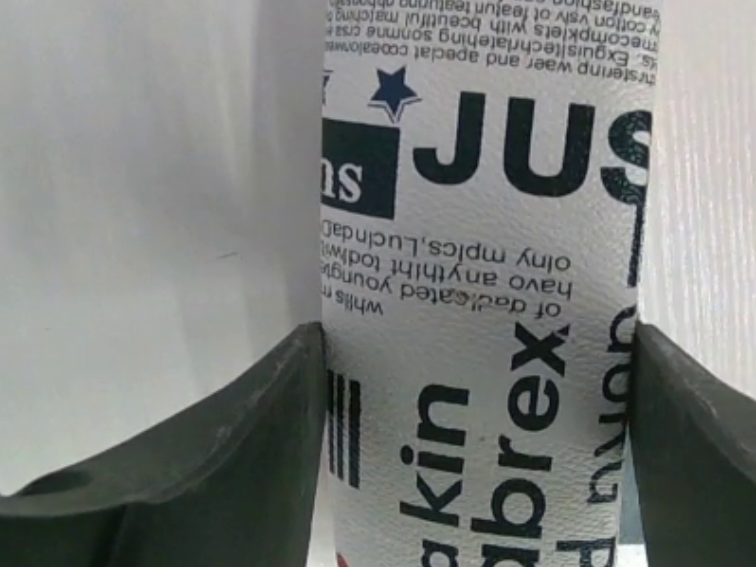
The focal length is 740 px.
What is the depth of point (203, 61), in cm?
14.8
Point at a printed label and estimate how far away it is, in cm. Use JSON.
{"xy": [491, 29], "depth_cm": 12.2}
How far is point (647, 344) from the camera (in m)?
0.137
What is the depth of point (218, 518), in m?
0.086
